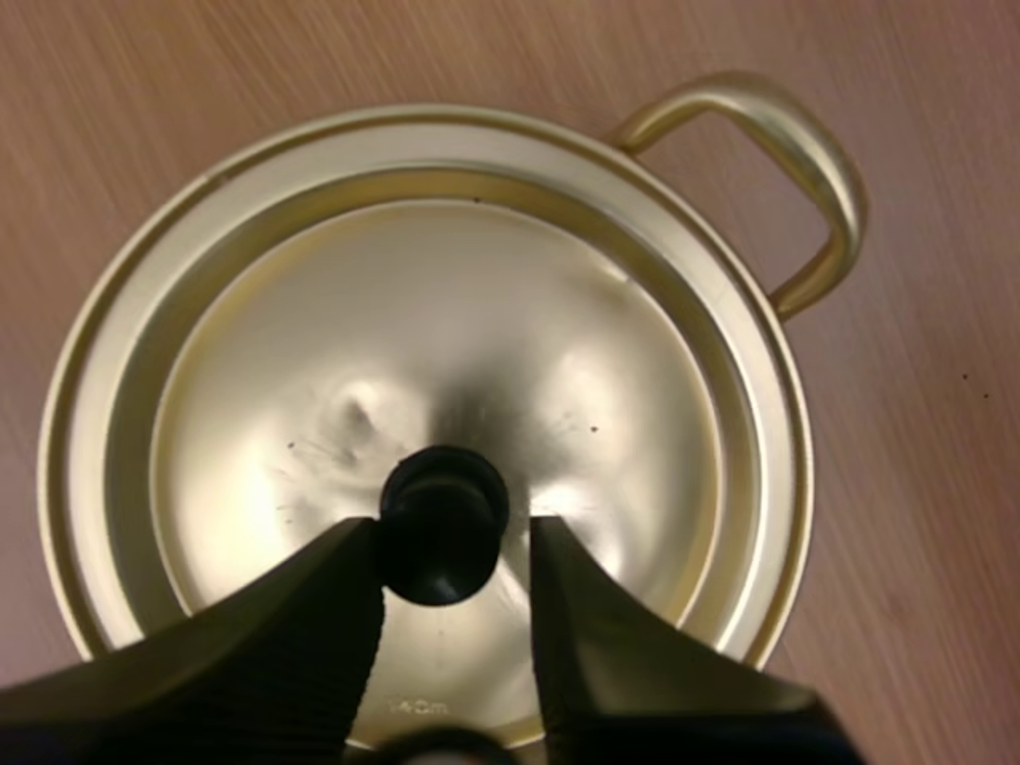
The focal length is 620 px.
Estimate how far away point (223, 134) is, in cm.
19.3
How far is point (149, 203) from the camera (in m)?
0.194
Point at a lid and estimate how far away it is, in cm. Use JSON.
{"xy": [391, 282], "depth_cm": 13.7}
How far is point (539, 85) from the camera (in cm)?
19.6
